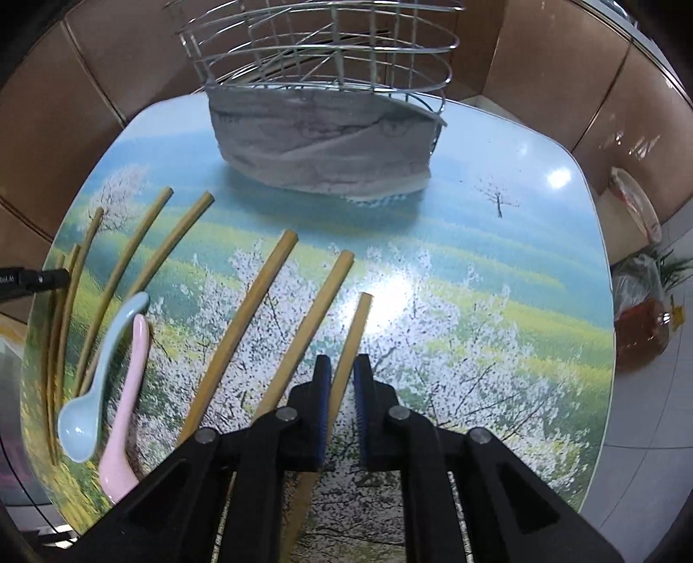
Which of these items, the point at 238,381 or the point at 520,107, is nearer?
the point at 238,381

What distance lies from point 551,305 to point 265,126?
195 millimetres

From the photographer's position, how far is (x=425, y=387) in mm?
124

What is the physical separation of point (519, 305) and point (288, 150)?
15.5cm

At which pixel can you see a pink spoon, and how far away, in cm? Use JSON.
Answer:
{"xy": [128, 398], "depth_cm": 11.7}

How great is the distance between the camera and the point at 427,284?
14.2 centimetres

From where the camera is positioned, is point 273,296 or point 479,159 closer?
point 273,296

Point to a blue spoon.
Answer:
[93, 389]

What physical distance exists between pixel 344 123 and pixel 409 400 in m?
0.13

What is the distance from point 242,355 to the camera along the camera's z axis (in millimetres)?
134

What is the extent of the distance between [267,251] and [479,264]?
127mm

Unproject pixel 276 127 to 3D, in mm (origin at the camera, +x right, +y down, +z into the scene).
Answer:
(-32, -79, 107)

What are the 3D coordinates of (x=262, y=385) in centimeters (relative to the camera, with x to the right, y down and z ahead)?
(-4.2, 4.9, 12.8)

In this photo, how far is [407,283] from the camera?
0.467 ft

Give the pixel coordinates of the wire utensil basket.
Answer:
(320, 65)

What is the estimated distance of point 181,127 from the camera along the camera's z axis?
0.21m

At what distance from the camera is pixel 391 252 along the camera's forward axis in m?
0.15

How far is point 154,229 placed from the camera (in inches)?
6.56

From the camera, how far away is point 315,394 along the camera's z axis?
90 millimetres

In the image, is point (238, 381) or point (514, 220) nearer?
point (238, 381)
